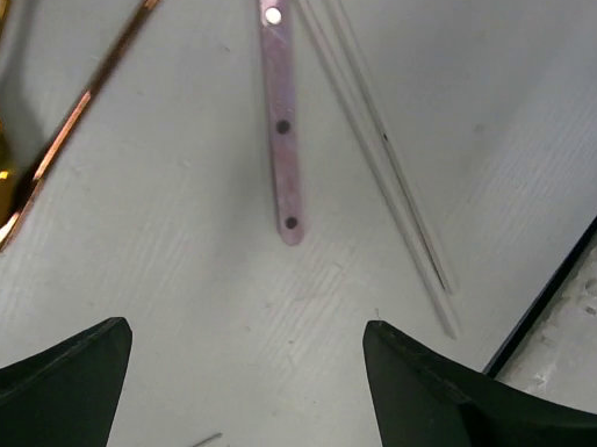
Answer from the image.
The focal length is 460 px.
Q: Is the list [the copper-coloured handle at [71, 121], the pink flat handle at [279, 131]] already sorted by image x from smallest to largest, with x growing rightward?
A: yes
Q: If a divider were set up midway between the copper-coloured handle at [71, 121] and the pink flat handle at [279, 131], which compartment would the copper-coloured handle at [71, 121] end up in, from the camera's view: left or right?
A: left
